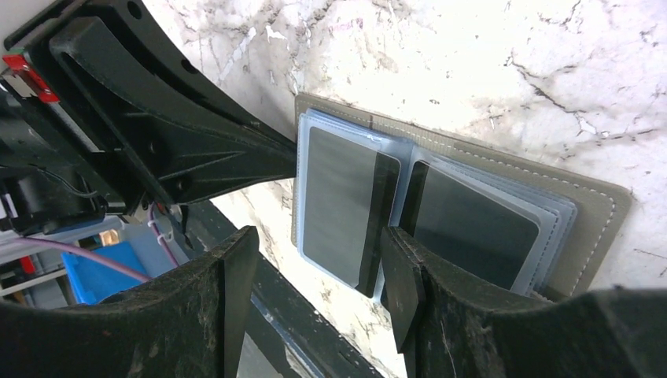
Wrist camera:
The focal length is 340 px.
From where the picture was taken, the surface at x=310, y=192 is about 19.2 centimeters away.
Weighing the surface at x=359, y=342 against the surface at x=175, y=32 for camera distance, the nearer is the surface at x=359, y=342.
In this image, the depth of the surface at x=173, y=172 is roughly 18.3 centimeters.
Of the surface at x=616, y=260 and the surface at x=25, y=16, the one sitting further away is the surface at x=25, y=16.
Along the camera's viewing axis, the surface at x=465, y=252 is 13.4 centimeters out.
